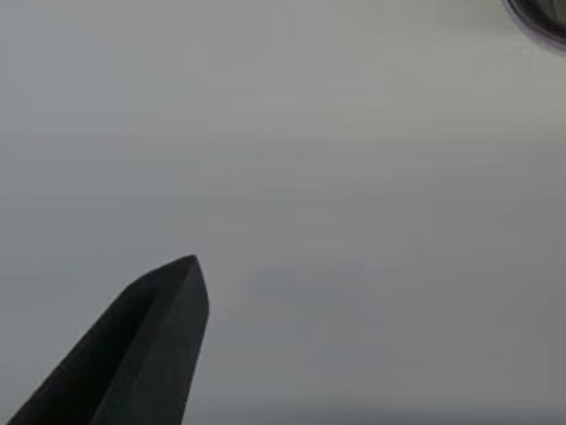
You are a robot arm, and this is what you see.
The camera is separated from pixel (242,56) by 17.8 centimeters.
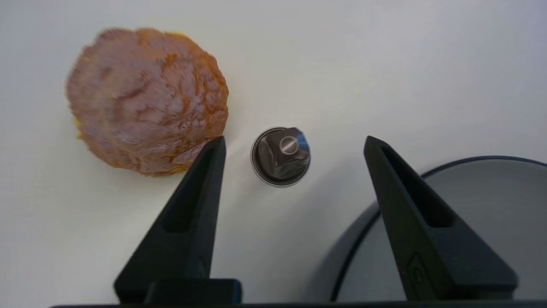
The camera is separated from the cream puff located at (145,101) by 11.0 centimeters.
